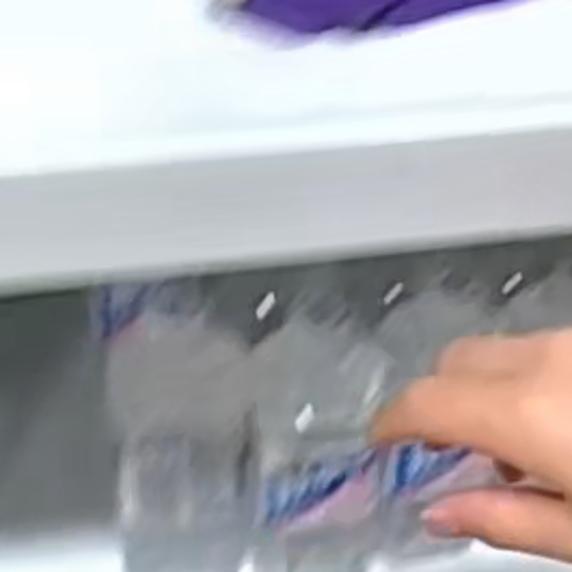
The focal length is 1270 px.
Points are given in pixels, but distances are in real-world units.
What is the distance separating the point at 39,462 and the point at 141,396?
0.662 ft

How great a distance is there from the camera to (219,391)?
593 millimetres

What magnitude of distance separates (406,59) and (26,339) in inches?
11.34

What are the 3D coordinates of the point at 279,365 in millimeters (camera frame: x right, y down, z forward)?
(-3, 37, 595)

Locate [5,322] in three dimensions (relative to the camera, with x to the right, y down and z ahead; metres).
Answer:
(-0.167, 0.022, 0.777)

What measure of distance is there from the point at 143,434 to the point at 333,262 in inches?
5.60

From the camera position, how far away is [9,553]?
29.32 inches

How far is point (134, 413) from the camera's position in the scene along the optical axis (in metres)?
0.59

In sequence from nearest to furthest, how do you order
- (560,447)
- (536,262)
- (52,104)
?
(560,447) < (536,262) < (52,104)

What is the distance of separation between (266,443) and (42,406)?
0.22 metres

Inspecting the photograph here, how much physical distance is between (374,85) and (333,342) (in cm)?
17.1

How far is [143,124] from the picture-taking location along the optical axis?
2.520ft

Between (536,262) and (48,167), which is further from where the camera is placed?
(48,167)

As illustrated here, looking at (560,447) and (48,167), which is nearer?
(560,447)

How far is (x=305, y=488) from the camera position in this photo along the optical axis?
2.013 ft

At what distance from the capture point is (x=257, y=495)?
2.149ft

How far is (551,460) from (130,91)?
45.6 centimetres

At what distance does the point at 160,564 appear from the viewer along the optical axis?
2.271 feet

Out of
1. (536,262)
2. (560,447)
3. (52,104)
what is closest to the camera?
(560,447)

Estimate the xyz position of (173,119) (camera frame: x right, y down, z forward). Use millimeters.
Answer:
(-65, -97, 759)

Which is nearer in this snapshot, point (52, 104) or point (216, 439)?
point (216, 439)

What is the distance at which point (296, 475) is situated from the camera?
60.9cm

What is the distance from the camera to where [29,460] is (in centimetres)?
76.4
